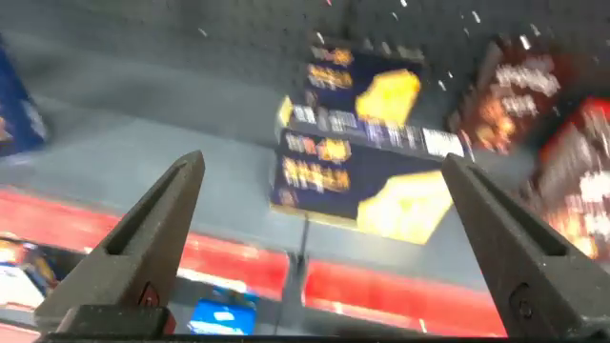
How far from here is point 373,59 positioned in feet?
1.395

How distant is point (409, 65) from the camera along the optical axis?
437 mm

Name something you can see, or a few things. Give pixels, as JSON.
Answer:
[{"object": "maroon box", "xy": [504, 105]}]
